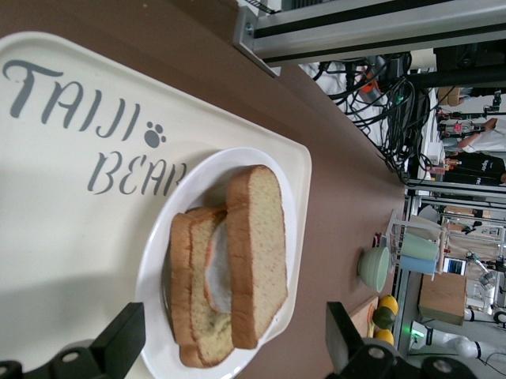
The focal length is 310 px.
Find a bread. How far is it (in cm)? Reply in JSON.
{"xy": [255, 217], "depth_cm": 24.9}
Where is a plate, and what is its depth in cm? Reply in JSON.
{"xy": [202, 187], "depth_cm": 26.4}
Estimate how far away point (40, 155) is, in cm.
17.3
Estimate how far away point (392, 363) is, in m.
0.099
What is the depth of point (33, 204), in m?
0.173
